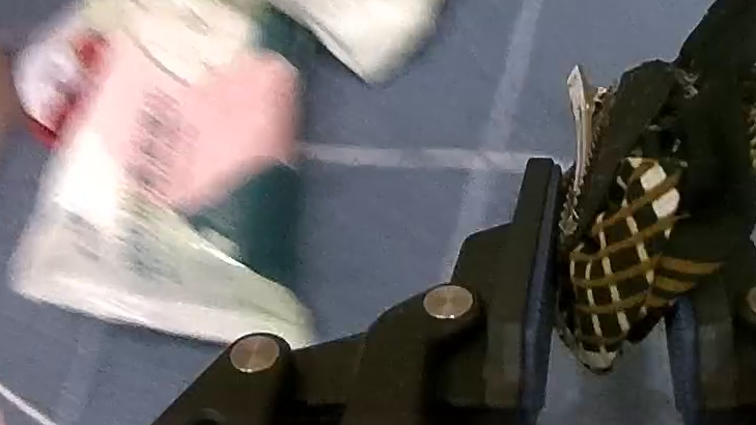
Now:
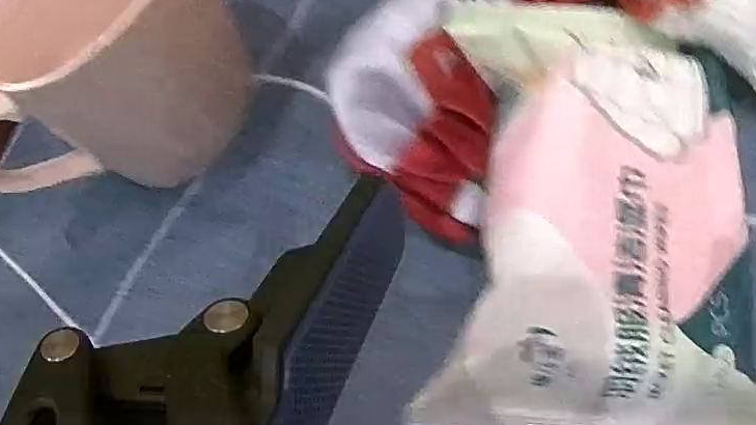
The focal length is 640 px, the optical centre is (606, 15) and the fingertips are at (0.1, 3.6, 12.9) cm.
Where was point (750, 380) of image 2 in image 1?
[254, 273]
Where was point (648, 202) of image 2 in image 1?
[176, 120]
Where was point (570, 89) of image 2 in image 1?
[127, 40]
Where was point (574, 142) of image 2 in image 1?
[123, 77]
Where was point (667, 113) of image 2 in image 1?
[205, 54]
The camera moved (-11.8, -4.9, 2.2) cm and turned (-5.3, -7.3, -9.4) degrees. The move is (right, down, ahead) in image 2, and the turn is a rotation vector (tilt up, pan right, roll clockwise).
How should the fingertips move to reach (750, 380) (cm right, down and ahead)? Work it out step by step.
In image 1: (254, 273)
Lens distortion: too large to triangulate
Estimated depth ~ 13.5 cm
Right of the camera ~ 3.5 cm
Down from the camera ~ 8.9 cm
Offset = (right, down, depth) - fingertips = (3.5, 8.9, 13.5) - (0.1, 3.6, 12.9) = (3.4, 5.3, 0.6) cm
Is that point where the fingertips would close? no
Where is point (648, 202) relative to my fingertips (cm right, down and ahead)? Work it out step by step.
In image 1: (176, 120)
Lens distortion: too large to triangulate
Estimated depth ~ 15.0 cm
Right of the camera = (x - centre x) * depth / focal length = (648 - 606) * 15.0 / 640 = 1.0 cm
Down from the camera = (y - centre y) * depth / focal length = (202 - 15) * 15.0 / 640 = 4.4 cm
Offset = (right, down, depth) - fingertips = (1.0, 4.4, 15.0) - (0.1, 3.6, 12.9) = (0.9, 0.8, 2.1) cm
Is that point where the fingertips would close? no
